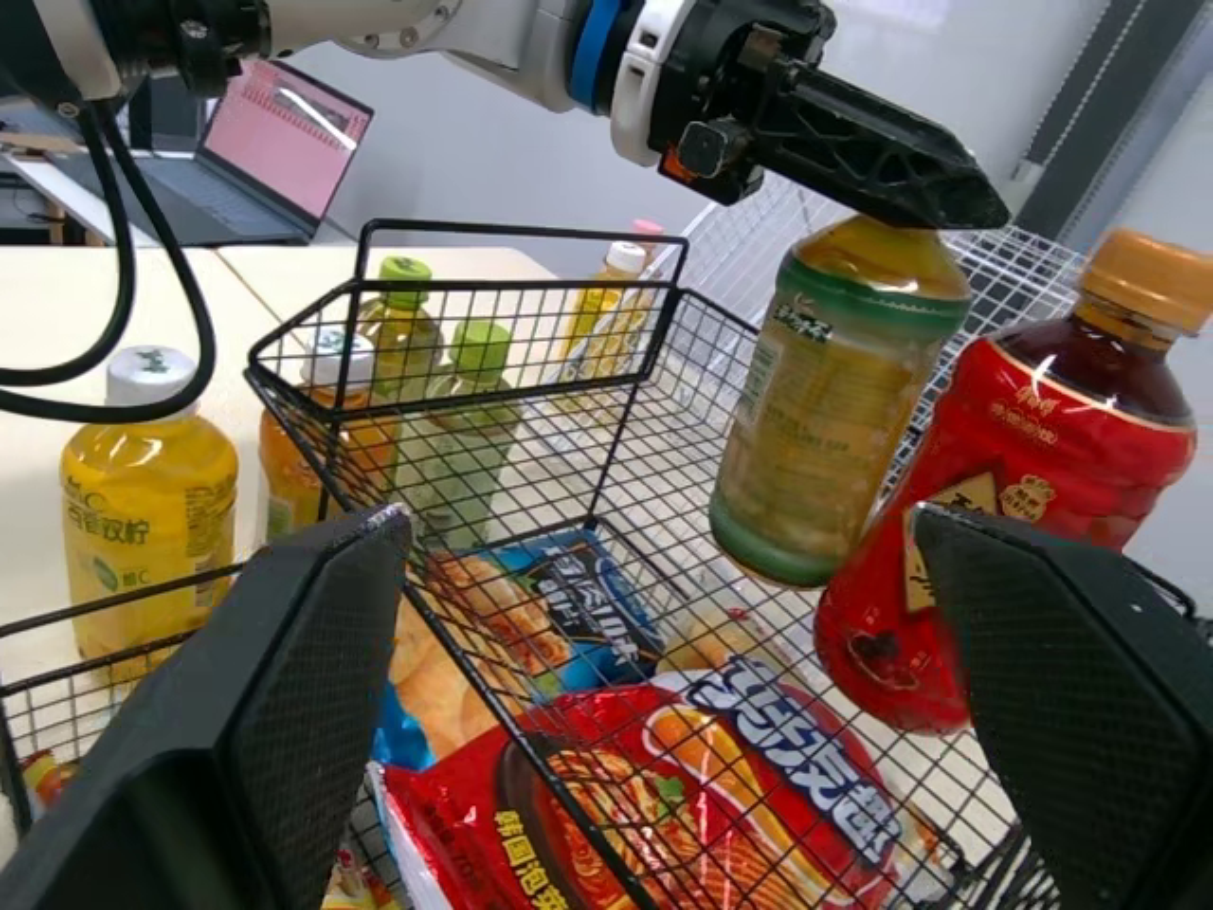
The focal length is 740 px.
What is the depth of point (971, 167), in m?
0.196
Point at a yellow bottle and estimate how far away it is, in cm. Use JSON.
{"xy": [148, 488], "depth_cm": 28.5}
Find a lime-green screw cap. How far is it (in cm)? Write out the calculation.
Pixel: (478, 342)
Edges: (452, 345), (508, 345)
Apparent size = 508 - 452 = 56 px
Actual size: about 3.0 cm
Distance = focal length * actual size / apparent size = 740 * 3.0 / 56 = 39.6 cm
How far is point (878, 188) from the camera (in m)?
0.205
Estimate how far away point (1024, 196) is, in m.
0.705
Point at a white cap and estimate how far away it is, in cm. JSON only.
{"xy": [626, 256], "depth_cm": 60.5}
